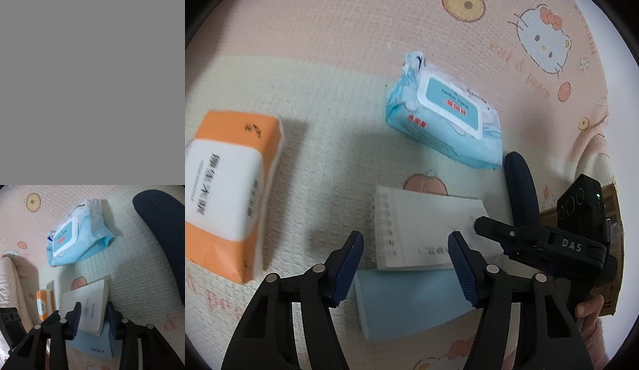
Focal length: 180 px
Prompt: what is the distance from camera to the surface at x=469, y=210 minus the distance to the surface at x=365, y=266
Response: 0.051 m

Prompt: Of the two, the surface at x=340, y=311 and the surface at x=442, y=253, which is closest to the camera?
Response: The surface at x=340, y=311

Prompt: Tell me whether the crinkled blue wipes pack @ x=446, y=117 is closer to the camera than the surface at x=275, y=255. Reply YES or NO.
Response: NO

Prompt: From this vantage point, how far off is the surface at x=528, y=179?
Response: 0.239 m

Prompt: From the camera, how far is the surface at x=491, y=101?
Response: 0.243 m

